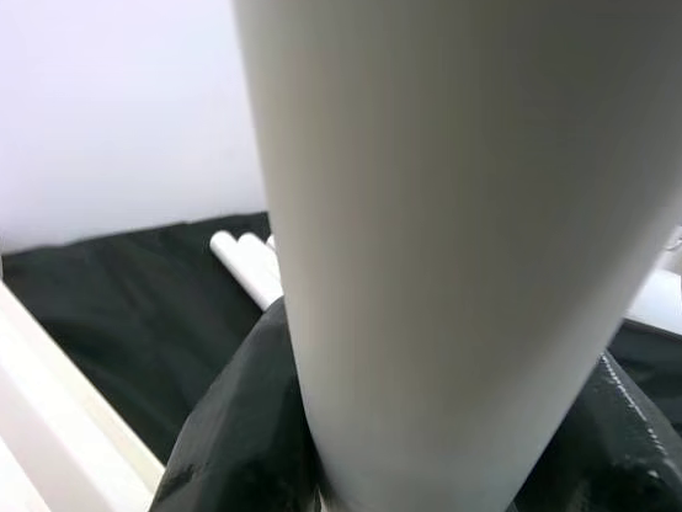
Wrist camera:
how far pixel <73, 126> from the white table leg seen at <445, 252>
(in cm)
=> 50.9 cm.
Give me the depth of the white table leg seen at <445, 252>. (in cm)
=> 4.9 cm.
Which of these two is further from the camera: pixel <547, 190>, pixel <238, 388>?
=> Pixel <238, 388>.
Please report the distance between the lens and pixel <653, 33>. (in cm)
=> 3.7 cm.
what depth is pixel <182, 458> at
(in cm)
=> 6.1 cm.
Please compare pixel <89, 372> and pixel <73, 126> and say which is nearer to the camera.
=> Pixel <89, 372>.
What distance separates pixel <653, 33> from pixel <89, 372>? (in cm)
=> 43.2 cm.
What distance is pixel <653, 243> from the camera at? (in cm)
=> 4.9 cm.
